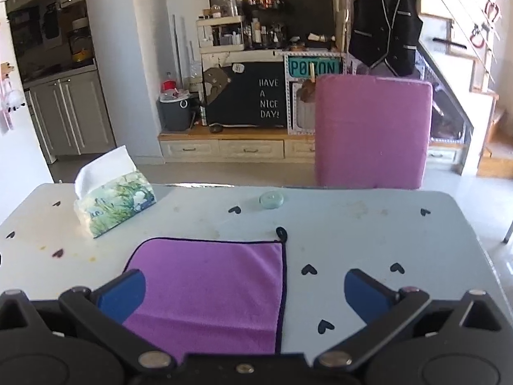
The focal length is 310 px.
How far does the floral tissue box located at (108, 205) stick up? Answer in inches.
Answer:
As it sits, the floral tissue box located at (108, 205) is 2.9 inches tall.
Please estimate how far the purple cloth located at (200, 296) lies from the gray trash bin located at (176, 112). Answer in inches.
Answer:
The distance of the purple cloth located at (200, 296) from the gray trash bin located at (176, 112) is about 80.1 inches.
